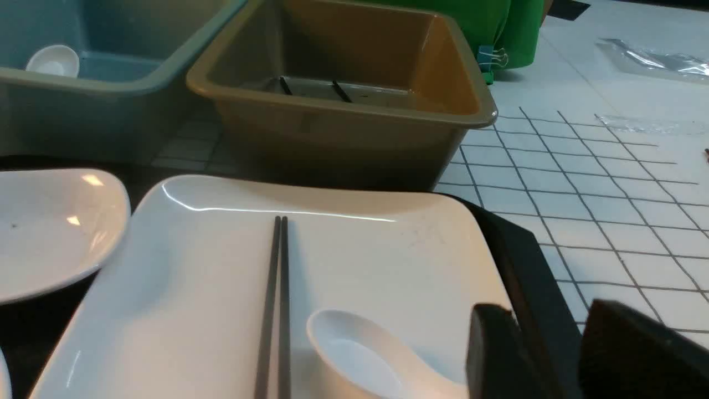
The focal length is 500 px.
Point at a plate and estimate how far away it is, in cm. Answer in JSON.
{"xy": [392, 264], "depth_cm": 35.1}
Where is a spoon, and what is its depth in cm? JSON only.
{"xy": [375, 369], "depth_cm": 27.8}
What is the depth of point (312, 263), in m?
0.342
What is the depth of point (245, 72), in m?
0.483
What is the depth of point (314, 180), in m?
0.417
